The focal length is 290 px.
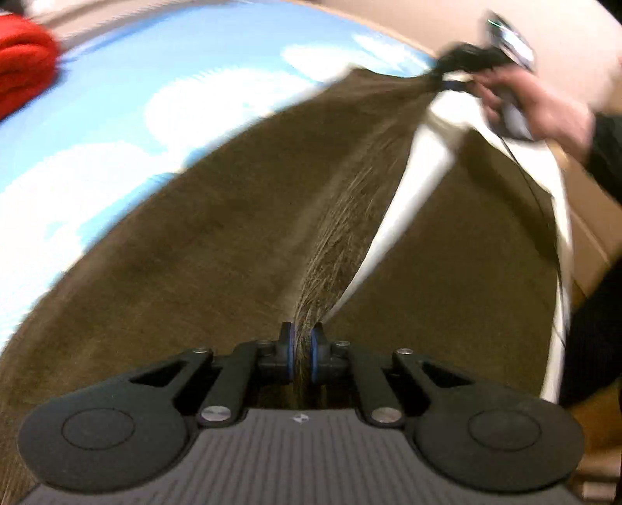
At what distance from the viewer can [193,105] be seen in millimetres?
321

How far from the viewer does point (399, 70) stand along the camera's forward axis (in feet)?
1.61

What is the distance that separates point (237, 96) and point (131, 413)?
0.39 metres

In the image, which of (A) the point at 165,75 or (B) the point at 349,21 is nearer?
(A) the point at 165,75

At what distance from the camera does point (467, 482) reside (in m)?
0.03

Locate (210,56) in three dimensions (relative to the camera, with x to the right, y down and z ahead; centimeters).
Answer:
(-17.0, -36.8, 40.5)

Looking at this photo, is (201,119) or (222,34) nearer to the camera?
(201,119)

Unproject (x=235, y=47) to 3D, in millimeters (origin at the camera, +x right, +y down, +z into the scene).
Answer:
(-133, -413, 436)

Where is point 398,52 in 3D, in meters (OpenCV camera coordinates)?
(0.239, -0.527, 0.562)

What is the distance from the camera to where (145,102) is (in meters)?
0.32

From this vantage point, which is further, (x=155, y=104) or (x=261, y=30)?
(x=261, y=30)

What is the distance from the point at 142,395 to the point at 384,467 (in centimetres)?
6.1

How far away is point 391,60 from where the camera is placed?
0.52m

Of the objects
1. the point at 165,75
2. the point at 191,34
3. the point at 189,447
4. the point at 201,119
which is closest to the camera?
the point at 189,447

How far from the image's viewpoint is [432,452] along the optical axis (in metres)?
0.04

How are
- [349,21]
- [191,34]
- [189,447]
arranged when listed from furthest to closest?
[349,21] → [191,34] → [189,447]

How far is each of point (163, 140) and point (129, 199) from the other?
9.1 centimetres

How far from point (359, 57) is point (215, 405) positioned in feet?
2.10

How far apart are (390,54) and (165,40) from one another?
51.9 cm

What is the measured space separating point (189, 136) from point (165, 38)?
17.14 inches

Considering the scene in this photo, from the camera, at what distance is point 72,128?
0.28 meters

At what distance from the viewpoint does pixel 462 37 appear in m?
0.76

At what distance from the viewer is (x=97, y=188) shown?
23.7 centimetres
